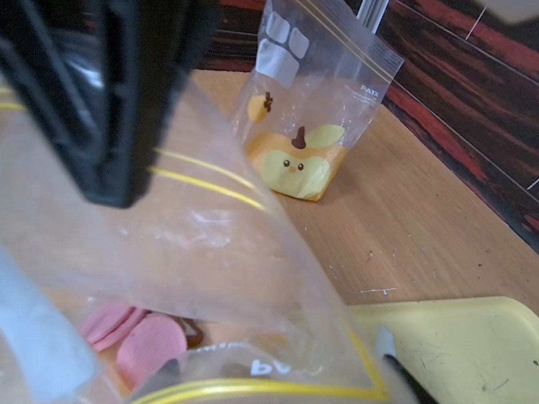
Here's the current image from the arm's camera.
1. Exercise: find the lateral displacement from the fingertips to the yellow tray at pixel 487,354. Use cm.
20.6 right
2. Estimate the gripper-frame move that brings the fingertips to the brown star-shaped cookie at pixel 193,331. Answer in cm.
6.5 left; 8.2 down; 9.0 forward
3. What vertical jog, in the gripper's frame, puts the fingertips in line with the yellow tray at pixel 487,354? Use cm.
13.8 down
